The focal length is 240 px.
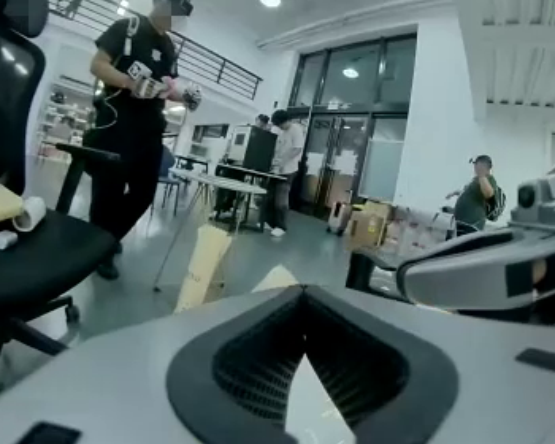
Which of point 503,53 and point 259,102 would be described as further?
point 259,102

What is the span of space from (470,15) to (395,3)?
10.813ft

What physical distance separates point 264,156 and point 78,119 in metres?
4.321

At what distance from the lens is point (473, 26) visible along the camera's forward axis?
117.2 centimetres

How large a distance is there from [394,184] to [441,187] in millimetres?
1003

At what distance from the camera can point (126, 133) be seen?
112.2cm

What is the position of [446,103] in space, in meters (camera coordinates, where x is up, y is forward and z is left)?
(1.827, 3.032, -2.778)

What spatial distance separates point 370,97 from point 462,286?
207.96 inches

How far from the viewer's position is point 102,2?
3.073 metres

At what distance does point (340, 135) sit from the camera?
4.900 m

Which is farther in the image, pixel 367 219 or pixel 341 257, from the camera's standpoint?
pixel 367 219

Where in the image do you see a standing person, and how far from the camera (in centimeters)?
(140, 122), 114.6 centimeters

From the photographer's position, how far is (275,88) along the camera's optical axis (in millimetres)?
5567

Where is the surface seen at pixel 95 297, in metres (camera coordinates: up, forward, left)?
(-0.390, 1.017, 0.853)

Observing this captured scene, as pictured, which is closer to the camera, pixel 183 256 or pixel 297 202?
pixel 183 256

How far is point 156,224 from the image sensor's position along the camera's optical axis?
2318 millimetres

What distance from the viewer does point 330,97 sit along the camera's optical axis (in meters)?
5.004

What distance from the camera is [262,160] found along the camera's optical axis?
8.545 feet
